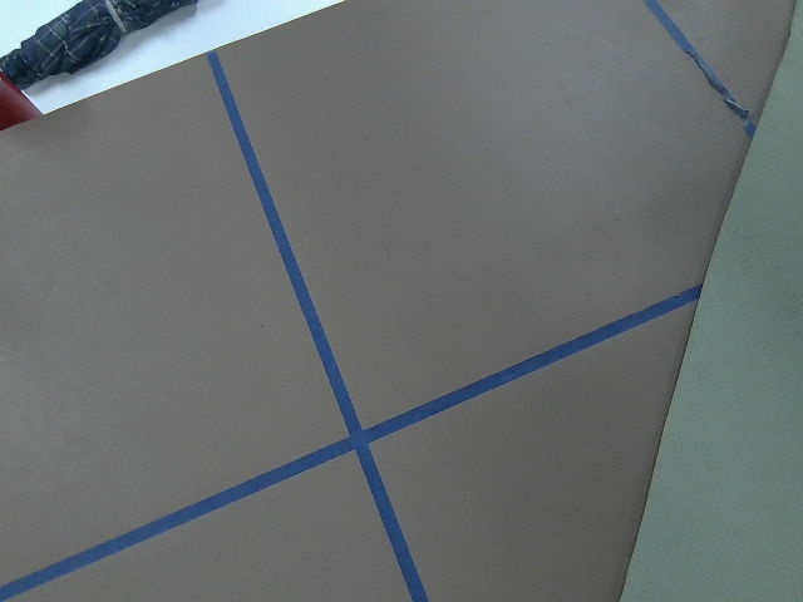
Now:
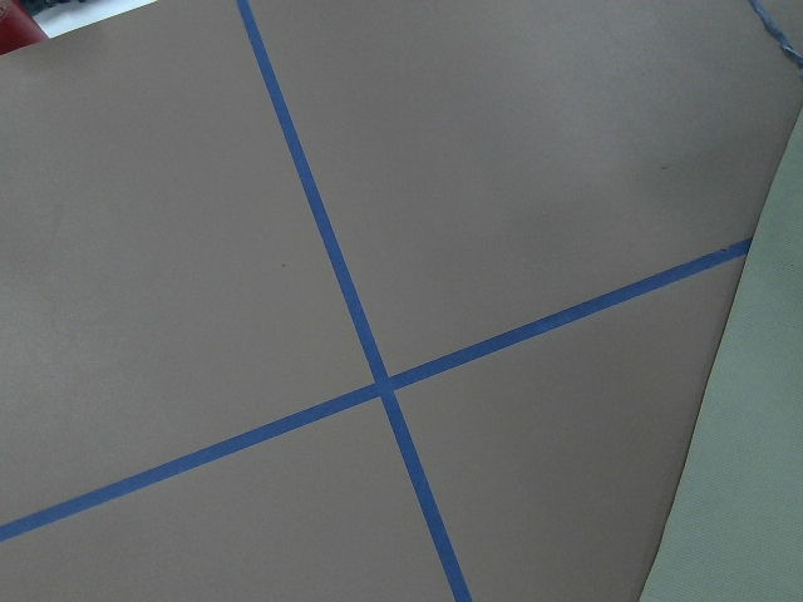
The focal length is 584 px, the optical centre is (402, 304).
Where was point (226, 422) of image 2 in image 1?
[209, 479]
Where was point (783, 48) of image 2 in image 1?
[727, 101]
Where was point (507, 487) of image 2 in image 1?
[478, 533]
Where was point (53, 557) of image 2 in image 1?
out of view
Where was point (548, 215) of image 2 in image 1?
[510, 268]
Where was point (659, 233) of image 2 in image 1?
[615, 283]
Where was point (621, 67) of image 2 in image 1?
[575, 125]
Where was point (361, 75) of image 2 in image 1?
[332, 142]
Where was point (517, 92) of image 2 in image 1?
[478, 152]
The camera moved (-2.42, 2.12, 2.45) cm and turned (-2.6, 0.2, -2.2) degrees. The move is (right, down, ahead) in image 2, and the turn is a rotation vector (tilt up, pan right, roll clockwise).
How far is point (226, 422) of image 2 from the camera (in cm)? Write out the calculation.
Same point in image 1: (209, 479)
Lens distortion: small
With the camera's turn undone = (209, 479) rotated by (2.6, -0.2, 2.2) degrees = (203, 443)
Shift in x = 203 - 226 = -23 px
Pixels from centre = 203 - 402 = -199 px
Depth = (focal length * move right - pixels from centre * move ahead) / shift = (584 * (-2.42) - (-199) * 2.45) / (-23) = (-1413.28 - (-487.55)) / (-23) = -925.73 / (-23) = 40.2 cm
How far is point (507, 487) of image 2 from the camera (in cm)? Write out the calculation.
Same point in image 1: (478, 533)
Lens distortion: small
With the camera's turn undone = (478, 533) rotated by (2.6, -0.2, 2.2) degrees = (466, 505)
Shift in x = 466 - 507 = -41 px
Pixels from centre = 466 - 402 = 64 px
Depth = (focal length * move right - pixels from centre * move ahead) / shift = (584 * (-2.42) - 64 * 2.45) / (-41) = (-1413.28 - 156.8) / (-41) = -1570.08 / (-41) = 38.3 cm
